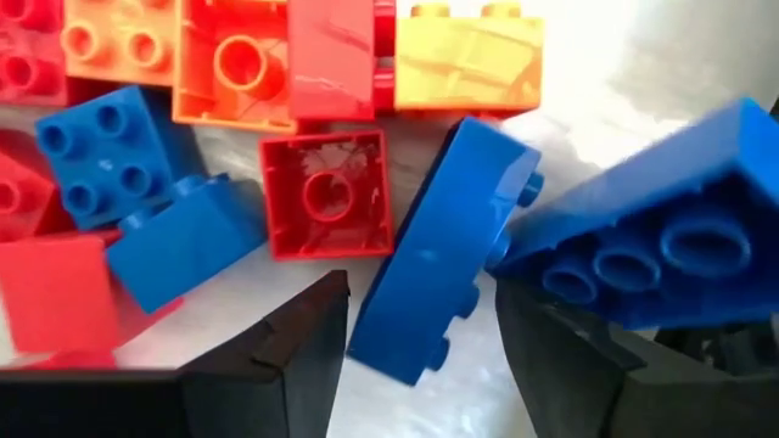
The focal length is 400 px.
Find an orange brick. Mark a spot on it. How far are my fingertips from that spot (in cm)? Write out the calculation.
Where the fingertips would meet: at (426, 284), depth: about 10.9 cm
Orange brick: at (117, 37), depth: about 9.9 cm
Forward = object depth - fingertip depth = 9.9 - 10.9 = -1.0 cm
Right of the fingertips: about -7.9 cm
Down from the fingertips: about -6.4 cm
Straight-line distance = sqrt(forward^2 + right^2 + down^2) = sqrt((-1.0)^2 + (-7.9)^2 + (-6.4)^2) = 10.2 cm
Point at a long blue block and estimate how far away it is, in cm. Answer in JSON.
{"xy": [650, 247], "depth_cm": 6.8}
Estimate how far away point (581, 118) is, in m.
0.11
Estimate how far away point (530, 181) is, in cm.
9.2
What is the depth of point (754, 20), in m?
0.11
